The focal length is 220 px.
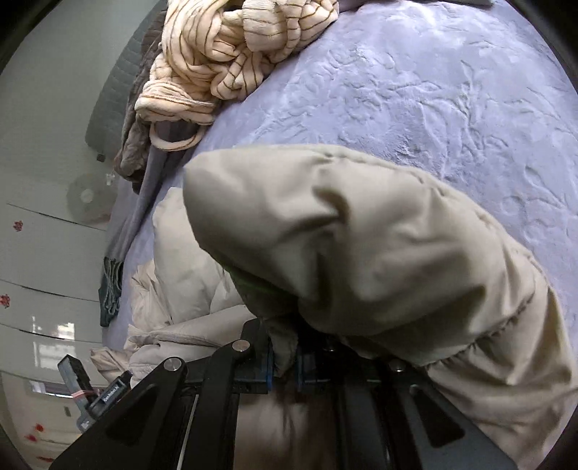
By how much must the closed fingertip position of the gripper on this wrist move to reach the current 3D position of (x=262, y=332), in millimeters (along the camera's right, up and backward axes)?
(-10, 1, 39)

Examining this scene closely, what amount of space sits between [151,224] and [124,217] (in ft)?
1.135

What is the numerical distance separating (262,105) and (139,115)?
0.237 metres

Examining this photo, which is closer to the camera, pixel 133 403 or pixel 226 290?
pixel 133 403

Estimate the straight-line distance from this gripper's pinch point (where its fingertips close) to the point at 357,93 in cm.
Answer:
17.0

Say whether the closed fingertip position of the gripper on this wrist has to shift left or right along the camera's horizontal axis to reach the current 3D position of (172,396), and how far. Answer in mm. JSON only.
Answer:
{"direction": "left", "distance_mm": 36}

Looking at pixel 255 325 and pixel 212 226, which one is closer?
pixel 212 226

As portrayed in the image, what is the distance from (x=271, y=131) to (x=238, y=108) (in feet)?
0.502

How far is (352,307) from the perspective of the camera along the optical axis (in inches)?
2.23

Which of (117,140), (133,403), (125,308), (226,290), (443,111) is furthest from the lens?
(117,140)

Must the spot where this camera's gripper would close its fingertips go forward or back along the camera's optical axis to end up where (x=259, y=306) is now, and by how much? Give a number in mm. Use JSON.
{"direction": "back", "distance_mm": 54}

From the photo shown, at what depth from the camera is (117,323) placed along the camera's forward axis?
581 mm

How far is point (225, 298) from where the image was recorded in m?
0.158

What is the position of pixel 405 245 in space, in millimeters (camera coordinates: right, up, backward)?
(30, 1, -49)

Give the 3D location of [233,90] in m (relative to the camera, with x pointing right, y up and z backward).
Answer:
(-0.082, 0.258, -0.291)

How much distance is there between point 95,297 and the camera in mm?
1368

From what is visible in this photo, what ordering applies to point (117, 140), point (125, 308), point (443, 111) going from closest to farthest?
1. point (443, 111)
2. point (125, 308)
3. point (117, 140)

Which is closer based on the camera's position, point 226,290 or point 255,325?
point 255,325

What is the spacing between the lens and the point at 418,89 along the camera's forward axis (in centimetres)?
10.3

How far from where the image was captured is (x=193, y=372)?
68 mm

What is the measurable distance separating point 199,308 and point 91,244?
2129 millimetres

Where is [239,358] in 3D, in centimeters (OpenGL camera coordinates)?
(-1.6, -3.9, -7.3)

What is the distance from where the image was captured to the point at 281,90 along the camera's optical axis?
0.713ft

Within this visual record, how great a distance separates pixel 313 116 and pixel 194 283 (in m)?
0.167

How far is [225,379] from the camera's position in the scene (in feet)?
0.199

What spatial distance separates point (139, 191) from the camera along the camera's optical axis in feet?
1.520

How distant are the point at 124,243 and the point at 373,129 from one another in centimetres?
76.5
